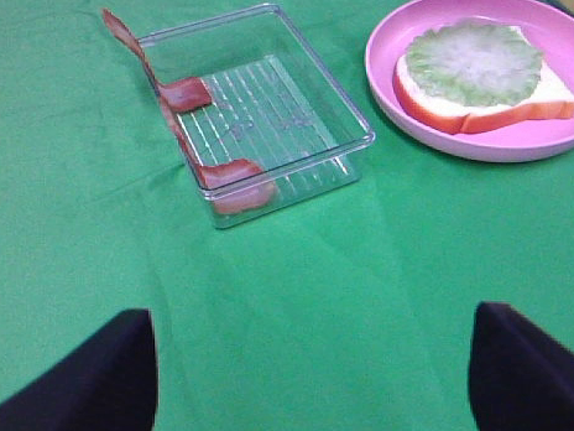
The spot at pixel (511, 287) is at a depth of four hundred eight millimetres.
The image puts the bacon tray at (288, 104) at a depth of five hundred twenty-five millimetres.
A string stretched from the spot at pixel (525, 278) to the bacon tray at (288, 104) would measure two hundred forty millimetres.
